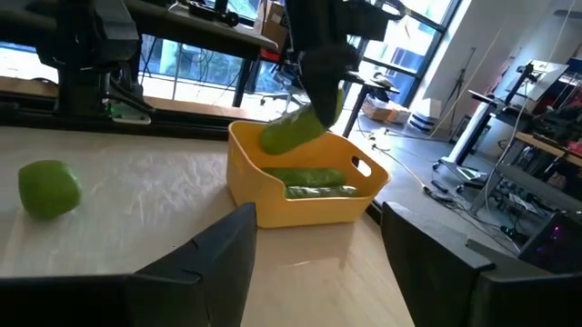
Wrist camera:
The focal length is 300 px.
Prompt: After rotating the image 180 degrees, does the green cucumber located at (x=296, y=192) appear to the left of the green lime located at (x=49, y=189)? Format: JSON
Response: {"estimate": "yes"}

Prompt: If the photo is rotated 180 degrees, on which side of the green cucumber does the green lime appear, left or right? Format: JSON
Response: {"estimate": "right"}

